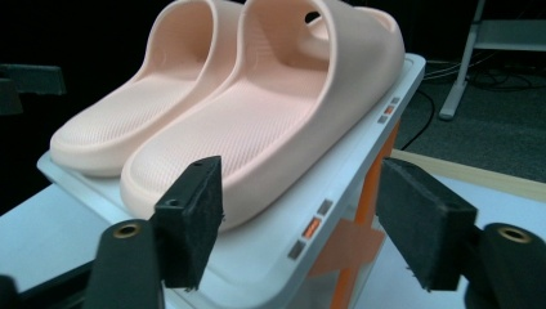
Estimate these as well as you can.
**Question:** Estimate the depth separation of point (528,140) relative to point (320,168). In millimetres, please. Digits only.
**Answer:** 1111

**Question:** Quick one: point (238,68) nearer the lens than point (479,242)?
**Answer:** no

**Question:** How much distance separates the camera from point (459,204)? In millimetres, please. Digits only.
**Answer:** 67

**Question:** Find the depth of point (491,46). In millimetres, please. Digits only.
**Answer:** 1513

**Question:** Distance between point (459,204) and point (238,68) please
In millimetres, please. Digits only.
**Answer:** 168

